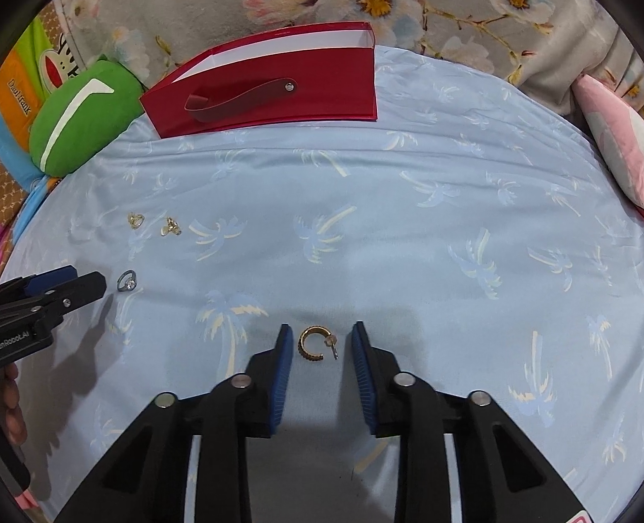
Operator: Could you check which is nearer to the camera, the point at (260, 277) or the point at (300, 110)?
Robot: the point at (260, 277)
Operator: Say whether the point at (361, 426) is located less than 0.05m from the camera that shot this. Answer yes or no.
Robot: no
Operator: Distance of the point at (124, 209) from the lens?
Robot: ~0.216m
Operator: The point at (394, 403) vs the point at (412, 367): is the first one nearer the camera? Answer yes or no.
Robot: yes
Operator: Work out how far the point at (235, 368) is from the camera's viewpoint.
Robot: ~0.117m
